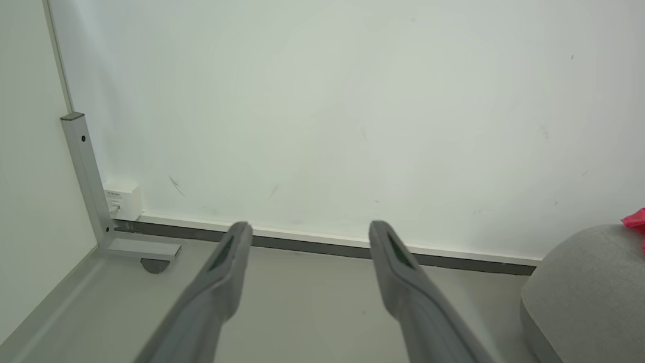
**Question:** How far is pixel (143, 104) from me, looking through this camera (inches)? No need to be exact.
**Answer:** Around 26 in

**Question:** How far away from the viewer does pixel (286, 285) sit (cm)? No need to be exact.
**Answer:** Around 73 cm

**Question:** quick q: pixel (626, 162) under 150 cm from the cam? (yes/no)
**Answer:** Yes

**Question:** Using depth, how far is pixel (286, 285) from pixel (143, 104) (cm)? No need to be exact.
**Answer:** Around 56 cm

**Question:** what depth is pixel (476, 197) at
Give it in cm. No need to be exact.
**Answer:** Around 80 cm

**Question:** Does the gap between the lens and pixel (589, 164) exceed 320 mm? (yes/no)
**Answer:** Yes

